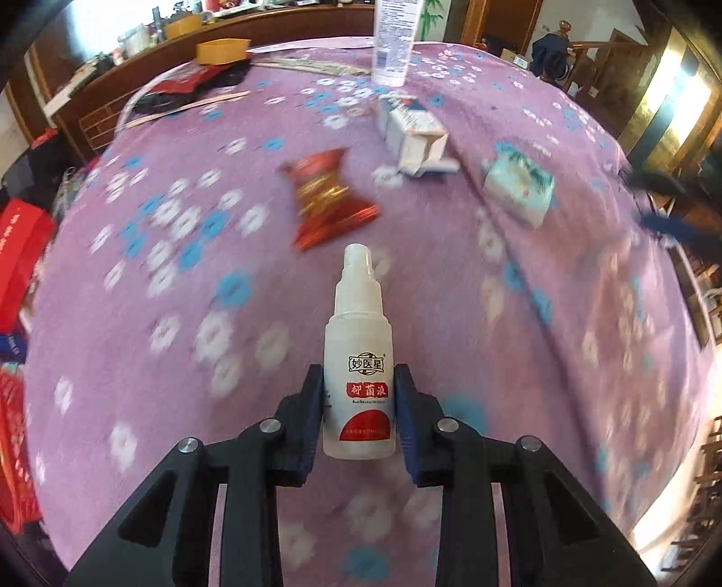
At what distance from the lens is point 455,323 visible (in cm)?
14.6

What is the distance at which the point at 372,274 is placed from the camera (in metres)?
0.130

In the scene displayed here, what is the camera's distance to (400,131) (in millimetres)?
179

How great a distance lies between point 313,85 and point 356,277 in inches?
11.99

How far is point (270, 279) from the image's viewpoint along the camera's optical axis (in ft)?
0.500

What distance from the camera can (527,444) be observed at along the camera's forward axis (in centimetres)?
6.3

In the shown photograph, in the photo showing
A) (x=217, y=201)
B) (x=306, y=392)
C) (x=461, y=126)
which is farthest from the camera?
(x=461, y=126)

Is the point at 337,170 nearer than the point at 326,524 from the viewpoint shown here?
No

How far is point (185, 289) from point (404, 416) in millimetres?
144

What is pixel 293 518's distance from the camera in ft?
0.328

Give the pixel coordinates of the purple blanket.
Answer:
(519, 316)

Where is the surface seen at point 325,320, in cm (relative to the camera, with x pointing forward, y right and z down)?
(14.4, -1.8, 1.0)

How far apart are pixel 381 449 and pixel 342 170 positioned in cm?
18.6

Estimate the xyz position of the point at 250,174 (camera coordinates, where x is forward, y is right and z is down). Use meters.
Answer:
(0.190, -0.086, -0.100)

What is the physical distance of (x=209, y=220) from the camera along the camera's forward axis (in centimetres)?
17.0

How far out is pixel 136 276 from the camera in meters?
0.148

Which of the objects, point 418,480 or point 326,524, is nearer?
point 418,480

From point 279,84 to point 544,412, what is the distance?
43.8cm
